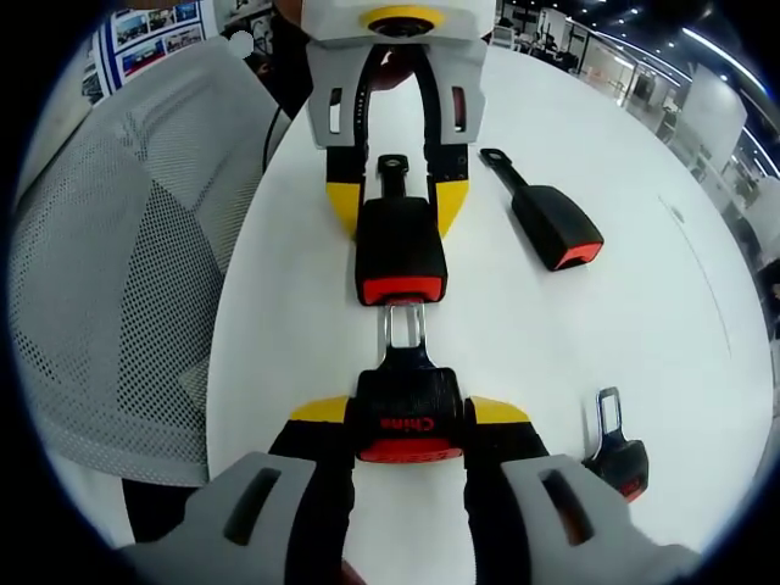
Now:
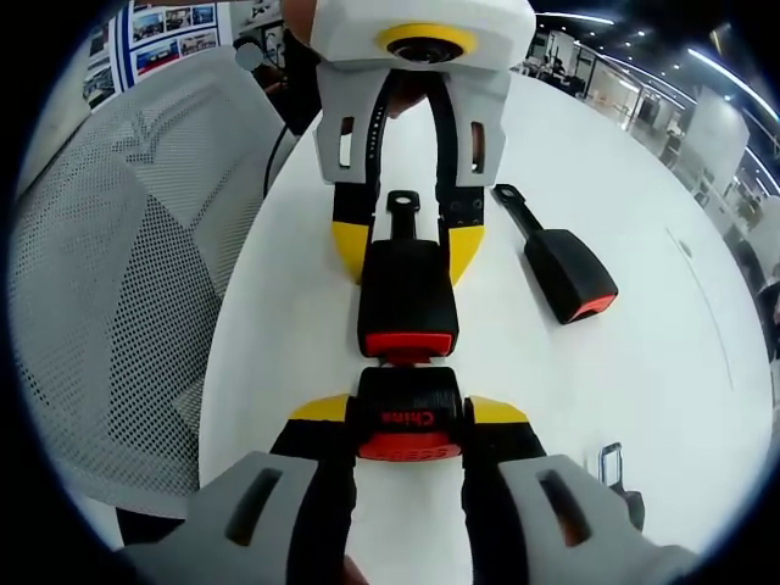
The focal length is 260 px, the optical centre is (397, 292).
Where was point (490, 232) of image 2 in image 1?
[477, 189]
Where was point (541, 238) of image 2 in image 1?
[526, 192]
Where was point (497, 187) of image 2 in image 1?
[485, 150]
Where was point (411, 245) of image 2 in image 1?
[401, 202]
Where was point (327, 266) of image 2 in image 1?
[324, 229]
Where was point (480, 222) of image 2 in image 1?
[465, 177]
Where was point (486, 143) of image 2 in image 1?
[467, 104]
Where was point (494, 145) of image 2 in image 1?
[474, 105]
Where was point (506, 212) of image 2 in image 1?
[494, 174]
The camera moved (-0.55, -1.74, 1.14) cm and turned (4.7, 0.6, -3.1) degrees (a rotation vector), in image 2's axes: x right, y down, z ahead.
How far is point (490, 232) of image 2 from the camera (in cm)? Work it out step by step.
Same point in image 1: (477, 189)
Lens distortion: too large to triangulate
Depth: about 21.2 cm
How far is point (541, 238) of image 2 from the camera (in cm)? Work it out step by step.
Same point in image 1: (526, 192)
Lens distortion: too large to triangulate
Depth: about 17.6 cm
